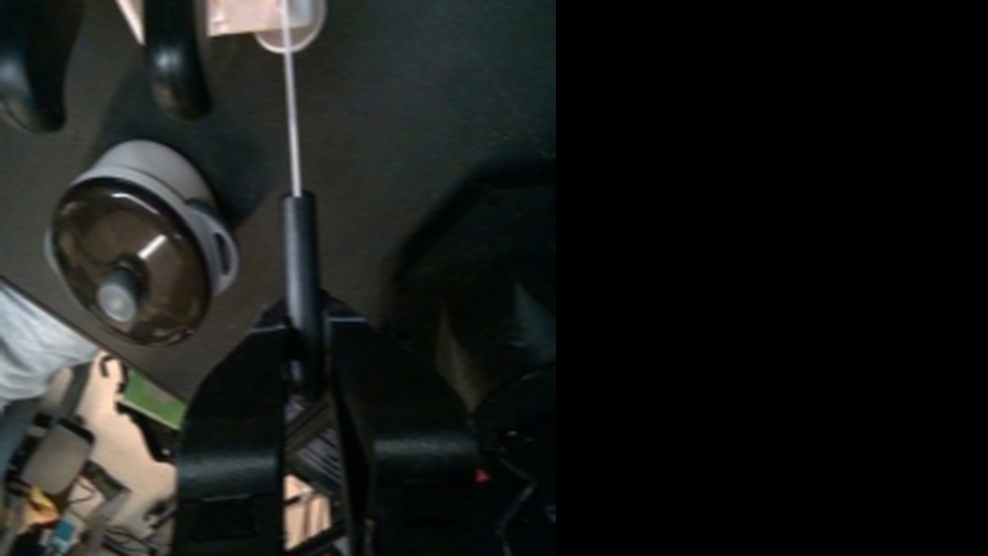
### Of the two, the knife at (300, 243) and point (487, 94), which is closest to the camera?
knife at (300, 243)

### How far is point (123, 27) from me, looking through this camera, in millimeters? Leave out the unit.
246

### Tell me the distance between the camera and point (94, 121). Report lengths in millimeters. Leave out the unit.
282

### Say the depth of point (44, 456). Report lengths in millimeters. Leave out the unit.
728

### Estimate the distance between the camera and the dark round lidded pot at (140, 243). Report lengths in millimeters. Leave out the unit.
248

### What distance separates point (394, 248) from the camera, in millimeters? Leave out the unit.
302

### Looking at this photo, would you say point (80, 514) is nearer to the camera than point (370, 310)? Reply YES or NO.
NO

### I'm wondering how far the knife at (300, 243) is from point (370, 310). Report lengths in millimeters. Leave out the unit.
235

